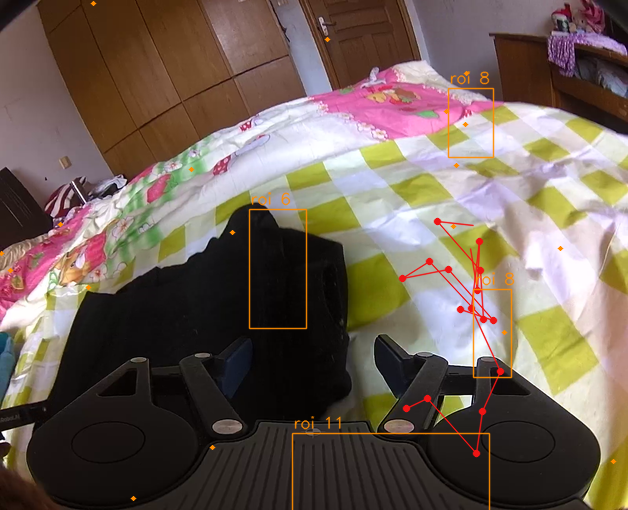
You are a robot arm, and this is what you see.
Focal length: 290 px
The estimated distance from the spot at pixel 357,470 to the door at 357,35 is 111 inches.
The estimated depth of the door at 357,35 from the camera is 75 inches.
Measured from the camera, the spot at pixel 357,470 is 2 inches away.
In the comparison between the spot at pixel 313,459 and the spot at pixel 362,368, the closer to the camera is the spot at pixel 313,459.
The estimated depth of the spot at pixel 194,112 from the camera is 69 inches.
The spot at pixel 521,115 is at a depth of 13 inches.
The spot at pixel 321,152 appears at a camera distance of 16 inches.
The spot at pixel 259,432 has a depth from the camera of 2 inches.
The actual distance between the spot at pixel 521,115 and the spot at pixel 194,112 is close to 81 inches.
